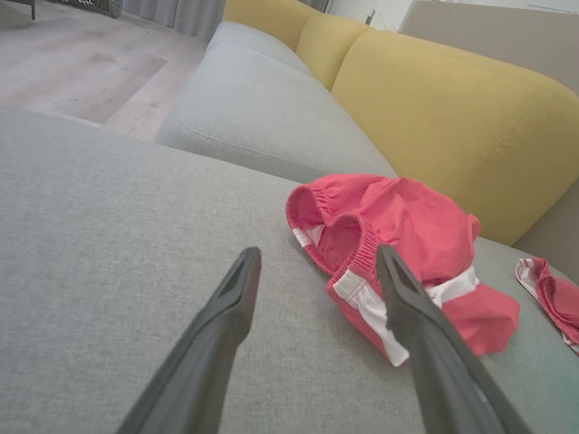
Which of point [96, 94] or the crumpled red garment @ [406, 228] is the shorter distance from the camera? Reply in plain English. When point [96, 94] and the crumpled red garment @ [406, 228] are compared by distance to the camera, the closer is the crumpled red garment @ [406, 228].
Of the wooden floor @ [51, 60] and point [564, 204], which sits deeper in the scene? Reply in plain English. Given the wooden floor @ [51, 60] and point [564, 204], the farther one from the lens is the wooden floor @ [51, 60].
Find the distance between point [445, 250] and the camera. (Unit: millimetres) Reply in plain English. Seen from the camera, point [445, 250] lies at a depth of 243 millimetres.
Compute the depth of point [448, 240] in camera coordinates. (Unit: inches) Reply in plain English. Along the camera's viewing axis, point [448, 240] is 9.9 inches out.
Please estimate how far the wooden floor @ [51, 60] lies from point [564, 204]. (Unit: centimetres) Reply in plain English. The distance from the wooden floor @ [51, 60] to point [564, 204] is 203.0 centimetres.
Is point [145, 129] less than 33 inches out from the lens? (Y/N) N
